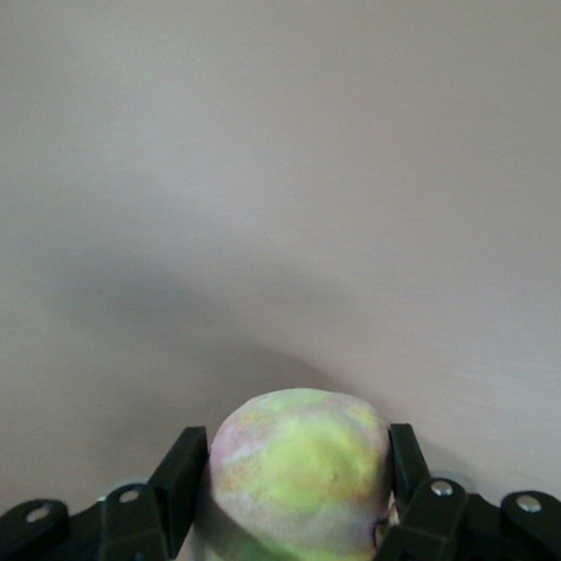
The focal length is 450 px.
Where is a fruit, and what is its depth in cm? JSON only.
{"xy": [295, 487], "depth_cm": 12.1}
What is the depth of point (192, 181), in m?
0.23
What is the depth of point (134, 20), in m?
0.25
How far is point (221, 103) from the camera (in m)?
0.24
